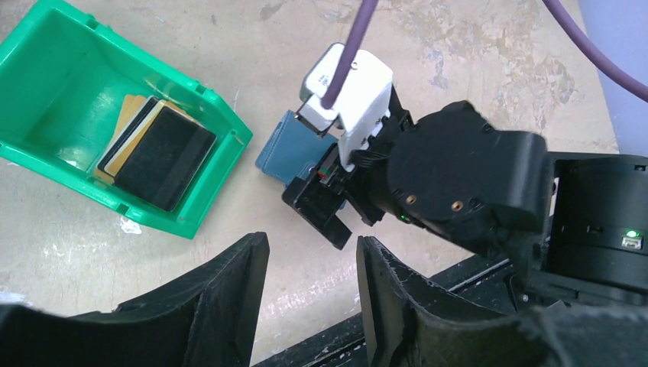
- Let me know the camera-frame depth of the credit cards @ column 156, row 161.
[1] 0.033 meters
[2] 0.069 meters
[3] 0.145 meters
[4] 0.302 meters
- [4] 0.302 meters
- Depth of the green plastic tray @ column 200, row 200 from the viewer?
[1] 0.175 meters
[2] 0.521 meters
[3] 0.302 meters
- [3] 0.302 meters
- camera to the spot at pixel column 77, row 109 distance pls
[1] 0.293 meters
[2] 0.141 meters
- [1] 0.293 meters
